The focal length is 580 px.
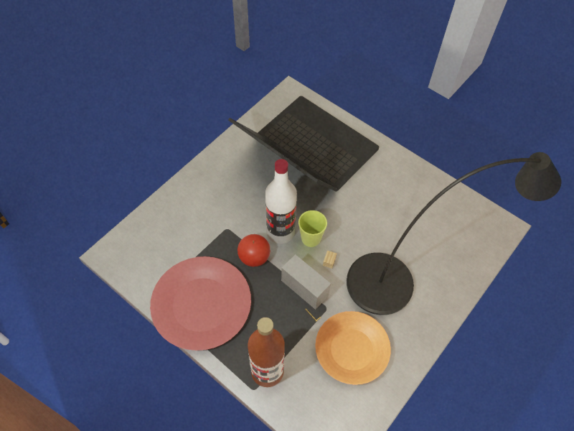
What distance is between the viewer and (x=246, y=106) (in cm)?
291.0

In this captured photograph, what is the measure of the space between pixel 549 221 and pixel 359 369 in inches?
63.94

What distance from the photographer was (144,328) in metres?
2.30

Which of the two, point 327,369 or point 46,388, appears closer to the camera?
point 327,369

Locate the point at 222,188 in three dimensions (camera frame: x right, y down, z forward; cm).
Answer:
(-18.1, -7.5, 161.7)

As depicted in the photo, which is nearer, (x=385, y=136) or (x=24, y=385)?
(x=385, y=136)

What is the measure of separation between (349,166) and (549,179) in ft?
2.00

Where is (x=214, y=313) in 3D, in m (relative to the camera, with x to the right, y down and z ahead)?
(-0.177, 0.240, 1.419)

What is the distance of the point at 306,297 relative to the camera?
4.664ft

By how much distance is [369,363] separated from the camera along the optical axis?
53.61 inches

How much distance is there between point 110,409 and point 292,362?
3.552 feet

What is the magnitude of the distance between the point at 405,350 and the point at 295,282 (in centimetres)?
31.0

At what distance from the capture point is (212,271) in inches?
57.94

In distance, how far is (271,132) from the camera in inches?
67.19

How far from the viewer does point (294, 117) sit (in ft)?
5.70

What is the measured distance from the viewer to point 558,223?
2.58 metres
